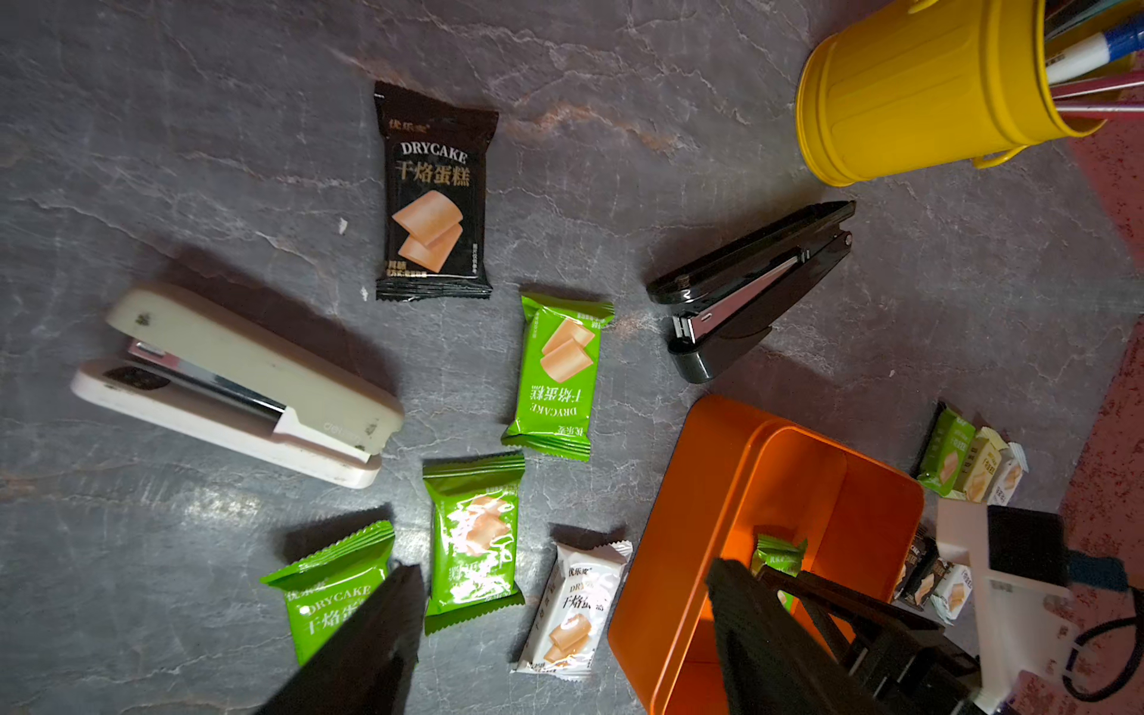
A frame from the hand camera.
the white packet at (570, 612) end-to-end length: 7.6 centimetres.
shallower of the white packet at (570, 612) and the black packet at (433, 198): The black packet.
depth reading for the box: 25.0 centimetres.
